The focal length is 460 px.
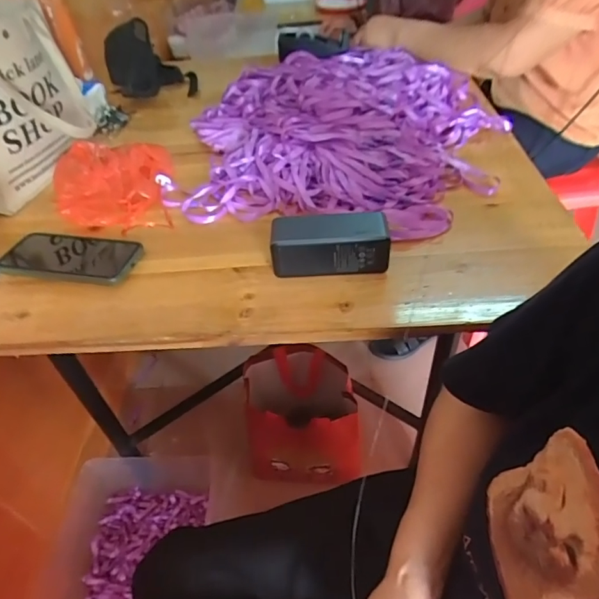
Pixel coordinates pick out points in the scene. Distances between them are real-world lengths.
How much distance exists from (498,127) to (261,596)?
0.738 m

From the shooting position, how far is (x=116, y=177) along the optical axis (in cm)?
69.8

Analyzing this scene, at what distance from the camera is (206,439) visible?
119.3 centimetres

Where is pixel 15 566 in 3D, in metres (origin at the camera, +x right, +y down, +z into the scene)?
(-0.529, 0.496, 0.860)

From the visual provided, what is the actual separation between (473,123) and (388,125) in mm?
172

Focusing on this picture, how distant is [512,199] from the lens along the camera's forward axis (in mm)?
617

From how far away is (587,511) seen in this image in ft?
0.808

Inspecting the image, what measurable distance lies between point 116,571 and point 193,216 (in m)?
0.792

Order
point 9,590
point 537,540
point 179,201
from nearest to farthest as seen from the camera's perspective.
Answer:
point 537,540
point 179,201
point 9,590

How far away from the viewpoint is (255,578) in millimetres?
492

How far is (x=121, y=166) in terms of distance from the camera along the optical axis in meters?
0.716

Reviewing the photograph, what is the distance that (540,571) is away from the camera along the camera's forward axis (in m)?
0.262

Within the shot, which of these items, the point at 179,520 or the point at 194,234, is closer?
the point at 194,234

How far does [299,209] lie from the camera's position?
62.5 centimetres

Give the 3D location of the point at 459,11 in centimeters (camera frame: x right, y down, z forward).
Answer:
(69.5, -125.0, 200.4)

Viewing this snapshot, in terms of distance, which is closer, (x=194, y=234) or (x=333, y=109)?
(x=194, y=234)

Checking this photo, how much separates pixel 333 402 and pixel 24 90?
2.742ft

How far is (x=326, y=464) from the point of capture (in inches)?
39.88

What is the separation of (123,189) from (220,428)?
0.706 m

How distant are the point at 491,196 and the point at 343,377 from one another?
57.8 centimetres

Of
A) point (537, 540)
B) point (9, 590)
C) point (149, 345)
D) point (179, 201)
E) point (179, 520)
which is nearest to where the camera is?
point (537, 540)

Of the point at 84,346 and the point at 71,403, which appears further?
the point at 71,403

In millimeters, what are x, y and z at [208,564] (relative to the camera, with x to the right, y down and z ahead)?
(-101, 295, 515)
